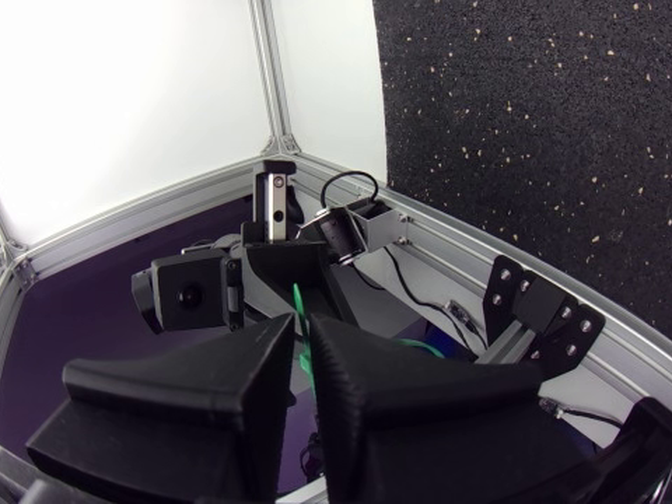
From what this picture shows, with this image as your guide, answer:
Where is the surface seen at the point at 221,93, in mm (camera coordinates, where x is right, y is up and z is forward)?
(-255, 362, 627)

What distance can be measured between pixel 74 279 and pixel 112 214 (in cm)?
245.7

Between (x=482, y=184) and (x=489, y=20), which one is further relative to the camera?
(x=482, y=184)

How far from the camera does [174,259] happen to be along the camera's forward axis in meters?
0.18

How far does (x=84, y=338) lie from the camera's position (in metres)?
1.67

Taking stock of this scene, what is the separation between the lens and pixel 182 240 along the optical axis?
2673mm

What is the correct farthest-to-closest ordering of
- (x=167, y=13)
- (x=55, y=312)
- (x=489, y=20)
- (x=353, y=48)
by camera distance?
(x=55, y=312) > (x=167, y=13) > (x=353, y=48) > (x=489, y=20)

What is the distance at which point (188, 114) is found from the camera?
605 millimetres

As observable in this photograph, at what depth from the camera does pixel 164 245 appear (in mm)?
2591

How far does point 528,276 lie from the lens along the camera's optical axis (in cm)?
30.9

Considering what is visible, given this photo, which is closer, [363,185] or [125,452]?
[125,452]

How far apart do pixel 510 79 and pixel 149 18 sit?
2.219 feet

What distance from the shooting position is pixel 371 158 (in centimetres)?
53.0

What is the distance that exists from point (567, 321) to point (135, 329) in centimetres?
224.3

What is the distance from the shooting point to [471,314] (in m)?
0.47

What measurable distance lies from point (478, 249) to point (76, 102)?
0.77 meters

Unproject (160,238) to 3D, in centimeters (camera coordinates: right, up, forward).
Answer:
(-159.8, 10.9, 259.6)

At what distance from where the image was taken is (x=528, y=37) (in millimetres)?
214

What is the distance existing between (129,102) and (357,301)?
1.52 meters

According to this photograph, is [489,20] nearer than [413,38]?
Yes

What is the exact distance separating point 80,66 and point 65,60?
0.04 m

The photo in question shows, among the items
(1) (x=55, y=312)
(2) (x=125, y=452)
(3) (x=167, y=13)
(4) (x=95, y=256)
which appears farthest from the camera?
(4) (x=95, y=256)

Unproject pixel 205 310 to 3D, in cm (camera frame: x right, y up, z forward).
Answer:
(-8.2, -3.8, 18.8)
